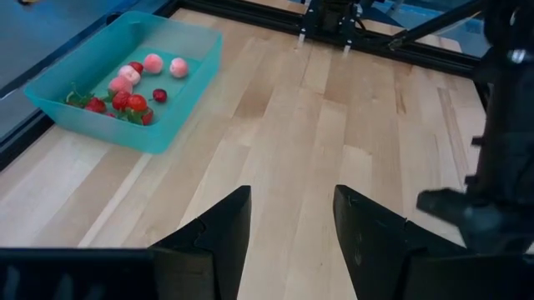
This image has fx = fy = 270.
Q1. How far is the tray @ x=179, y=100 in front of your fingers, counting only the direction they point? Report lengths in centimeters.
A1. 29.2 centimeters

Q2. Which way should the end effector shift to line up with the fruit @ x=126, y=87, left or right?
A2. Left

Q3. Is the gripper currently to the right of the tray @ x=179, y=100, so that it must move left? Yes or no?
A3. Yes

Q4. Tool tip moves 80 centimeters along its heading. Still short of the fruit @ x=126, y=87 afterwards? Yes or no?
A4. No

